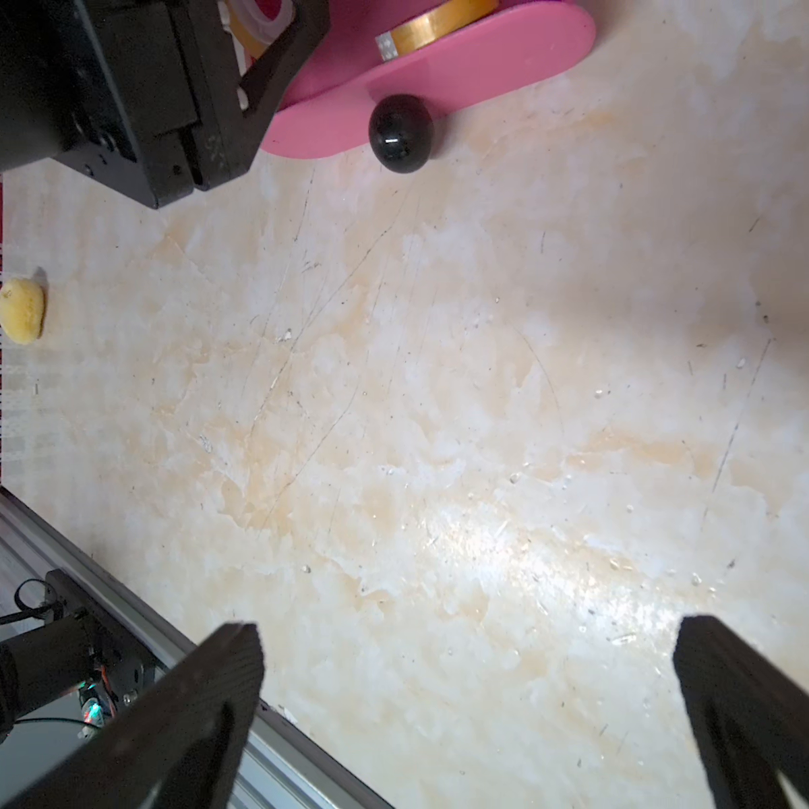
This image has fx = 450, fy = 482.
Q1. Would a 1.9 cm slot accommodate the round black knob widthwise?
A1. Nope.

Q2. So which is further, the round black knob or the tape at [420, 38]? Reply in plain English.
A2. Between the round black knob and the tape at [420, 38], the more distant from the lens is the round black knob.

Q3. What is the Euclidean distance between the round black knob at [402, 130] and the tape at [420, 38], in cm? Reply in plain English.
A3. The actual distance between the round black knob at [402, 130] and the tape at [420, 38] is close to 4 cm.

